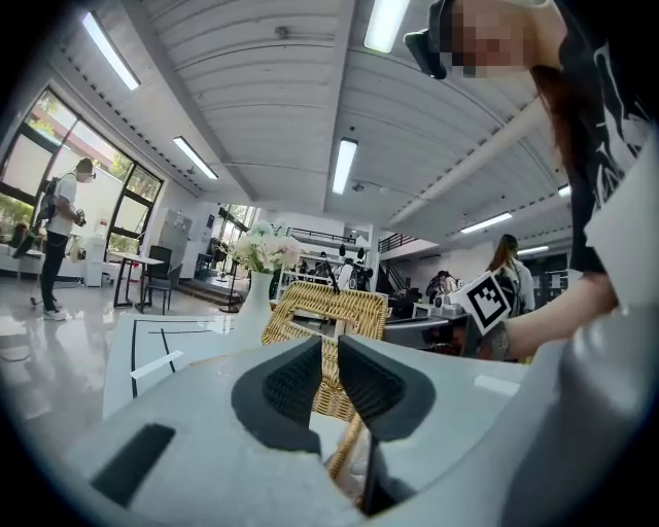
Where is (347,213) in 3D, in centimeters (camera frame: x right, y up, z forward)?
(46.2, 126.3, 407.5)

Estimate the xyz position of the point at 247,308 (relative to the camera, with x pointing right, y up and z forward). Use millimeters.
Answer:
(-205, -119, 352)

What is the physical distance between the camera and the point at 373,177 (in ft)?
8.488

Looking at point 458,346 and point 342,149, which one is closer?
point 458,346

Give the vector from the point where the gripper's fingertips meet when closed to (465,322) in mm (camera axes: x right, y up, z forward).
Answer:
(161, -25, 41)

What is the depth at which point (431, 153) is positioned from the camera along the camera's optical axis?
1.750m

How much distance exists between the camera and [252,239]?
0.321 m

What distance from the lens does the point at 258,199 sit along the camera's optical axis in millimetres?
3848

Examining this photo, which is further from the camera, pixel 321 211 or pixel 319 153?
pixel 321 211

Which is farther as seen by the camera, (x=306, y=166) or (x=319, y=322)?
(x=319, y=322)

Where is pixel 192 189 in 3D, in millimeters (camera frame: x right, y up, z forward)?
(-3699, 1892, 3144)

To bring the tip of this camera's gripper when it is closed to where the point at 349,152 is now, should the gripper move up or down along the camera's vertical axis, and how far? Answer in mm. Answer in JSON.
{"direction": "up", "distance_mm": 1380}

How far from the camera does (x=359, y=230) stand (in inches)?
182.07

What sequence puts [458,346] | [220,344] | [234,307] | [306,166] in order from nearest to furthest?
1. [458,346]
2. [220,344]
3. [306,166]
4. [234,307]

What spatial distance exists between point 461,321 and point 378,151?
2541 millimetres

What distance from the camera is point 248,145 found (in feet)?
6.805

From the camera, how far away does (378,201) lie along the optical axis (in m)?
3.343

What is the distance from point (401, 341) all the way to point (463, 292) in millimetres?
106

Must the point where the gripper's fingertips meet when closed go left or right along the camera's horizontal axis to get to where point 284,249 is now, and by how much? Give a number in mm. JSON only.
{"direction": "left", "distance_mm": 117}

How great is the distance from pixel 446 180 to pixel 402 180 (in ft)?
2.527

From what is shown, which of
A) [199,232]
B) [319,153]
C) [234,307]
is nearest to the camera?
[319,153]

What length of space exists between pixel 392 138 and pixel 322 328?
3.273 m

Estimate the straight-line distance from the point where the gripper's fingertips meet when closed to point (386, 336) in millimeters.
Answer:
103

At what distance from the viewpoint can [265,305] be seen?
37.8 cm

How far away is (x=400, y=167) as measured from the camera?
7.211 feet

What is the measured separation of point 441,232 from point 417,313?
2608 millimetres

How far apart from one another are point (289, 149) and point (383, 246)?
14.750ft
